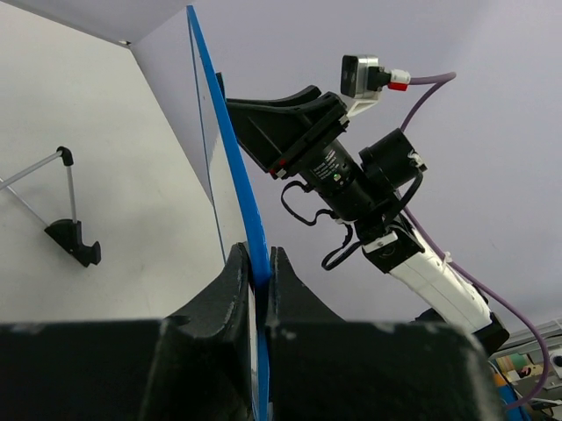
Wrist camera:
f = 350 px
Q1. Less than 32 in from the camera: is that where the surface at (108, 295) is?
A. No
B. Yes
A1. B.

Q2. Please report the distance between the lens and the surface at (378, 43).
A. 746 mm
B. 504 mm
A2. A.

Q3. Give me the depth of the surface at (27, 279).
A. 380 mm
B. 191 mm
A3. A.

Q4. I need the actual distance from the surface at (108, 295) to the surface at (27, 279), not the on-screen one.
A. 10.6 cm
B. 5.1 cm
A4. A.

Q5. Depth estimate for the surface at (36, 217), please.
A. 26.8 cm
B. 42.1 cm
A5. B.

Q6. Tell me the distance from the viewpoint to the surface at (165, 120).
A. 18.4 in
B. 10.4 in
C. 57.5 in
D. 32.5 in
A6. D.

